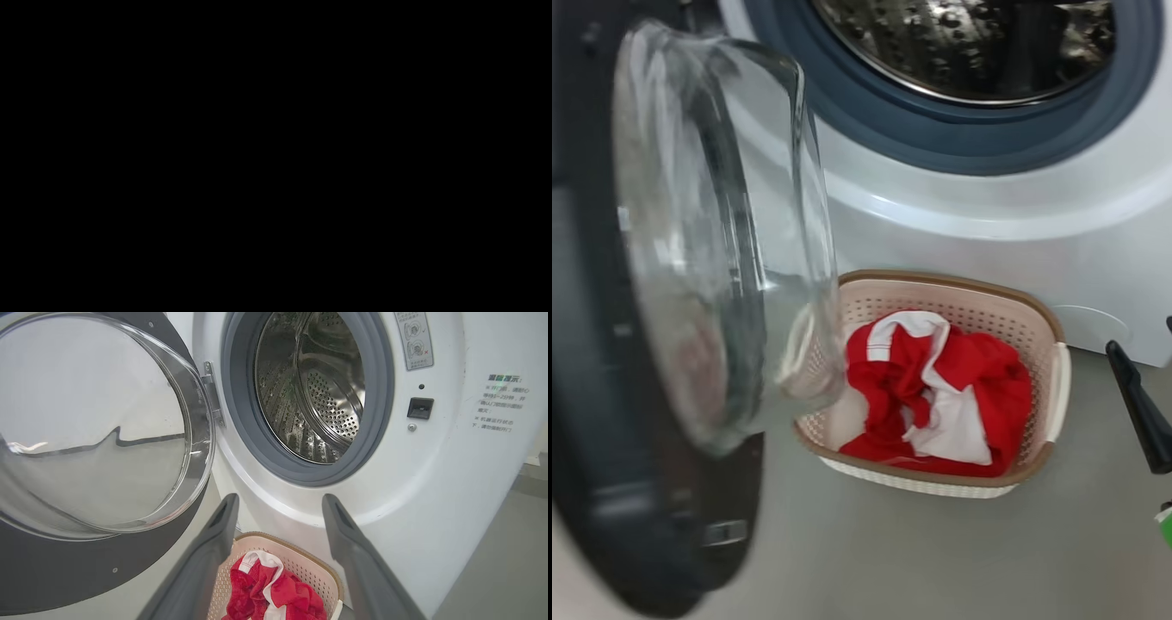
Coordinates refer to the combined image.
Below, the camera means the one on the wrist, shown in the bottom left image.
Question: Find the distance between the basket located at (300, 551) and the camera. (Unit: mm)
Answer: 441 mm, roughly.

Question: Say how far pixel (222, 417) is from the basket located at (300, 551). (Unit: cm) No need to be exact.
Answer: It comes to 34 cm.

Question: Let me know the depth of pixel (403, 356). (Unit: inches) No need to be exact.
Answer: Roughly 8 in.

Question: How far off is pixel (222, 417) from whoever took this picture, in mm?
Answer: The camera is 468 mm from pixel (222, 417).

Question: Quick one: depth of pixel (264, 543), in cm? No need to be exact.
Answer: It's about 49 cm away.

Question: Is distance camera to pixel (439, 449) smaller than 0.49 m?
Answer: Yes.

